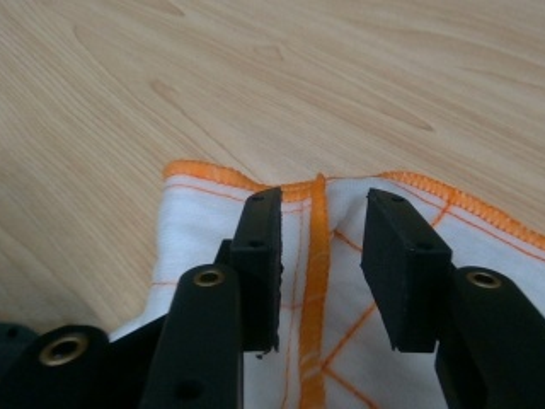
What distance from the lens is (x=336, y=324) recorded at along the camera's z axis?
0.116 m

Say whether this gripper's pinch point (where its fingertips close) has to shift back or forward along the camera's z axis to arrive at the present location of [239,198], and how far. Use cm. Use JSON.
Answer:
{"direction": "forward", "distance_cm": 4.7}

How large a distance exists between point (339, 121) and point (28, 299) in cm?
15.5

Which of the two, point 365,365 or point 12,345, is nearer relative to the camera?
point 12,345

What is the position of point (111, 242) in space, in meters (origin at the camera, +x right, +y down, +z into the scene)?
(-0.069, 0.016, 0.160)

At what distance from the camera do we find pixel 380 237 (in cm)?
8.7

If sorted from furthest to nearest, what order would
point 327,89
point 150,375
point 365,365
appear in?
point 327,89
point 365,365
point 150,375

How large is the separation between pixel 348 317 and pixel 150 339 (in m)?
0.070

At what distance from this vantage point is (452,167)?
0.157 m

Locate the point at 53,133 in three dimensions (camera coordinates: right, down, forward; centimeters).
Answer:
(-11.6, -3.8, 20.0)

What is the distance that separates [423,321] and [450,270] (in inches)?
0.46

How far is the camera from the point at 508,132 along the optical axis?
0.534ft

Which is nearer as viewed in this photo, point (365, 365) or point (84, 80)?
point (365, 365)

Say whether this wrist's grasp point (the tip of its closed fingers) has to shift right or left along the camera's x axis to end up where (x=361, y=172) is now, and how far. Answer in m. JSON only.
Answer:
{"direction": "right", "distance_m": 0.026}

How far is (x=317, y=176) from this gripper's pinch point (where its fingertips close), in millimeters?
56

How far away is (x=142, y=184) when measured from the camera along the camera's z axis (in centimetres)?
17.4

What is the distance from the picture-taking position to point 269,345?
7.6cm

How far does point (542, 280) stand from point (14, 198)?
8.97 inches

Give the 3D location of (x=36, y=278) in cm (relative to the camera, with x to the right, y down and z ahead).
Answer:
(-9.8, 3.1, 15.6)

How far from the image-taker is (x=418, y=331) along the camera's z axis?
0.243 ft

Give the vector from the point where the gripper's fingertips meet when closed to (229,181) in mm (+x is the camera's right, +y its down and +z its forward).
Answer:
(-32, -19, 53)

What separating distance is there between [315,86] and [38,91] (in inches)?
6.38

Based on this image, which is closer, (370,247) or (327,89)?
(370,247)

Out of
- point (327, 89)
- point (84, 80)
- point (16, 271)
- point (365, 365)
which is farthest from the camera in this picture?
point (84, 80)

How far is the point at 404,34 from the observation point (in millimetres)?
205

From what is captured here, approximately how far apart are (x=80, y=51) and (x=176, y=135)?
106mm

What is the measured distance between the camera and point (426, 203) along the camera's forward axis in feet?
0.486
